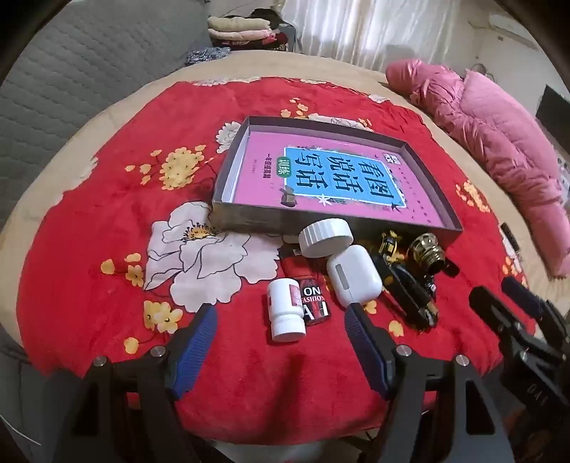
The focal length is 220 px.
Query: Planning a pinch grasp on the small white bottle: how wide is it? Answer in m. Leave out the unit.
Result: 0.026
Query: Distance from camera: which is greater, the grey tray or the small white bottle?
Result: grey tray
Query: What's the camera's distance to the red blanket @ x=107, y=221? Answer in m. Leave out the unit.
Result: 0.195
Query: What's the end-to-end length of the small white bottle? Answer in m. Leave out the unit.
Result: 0.051
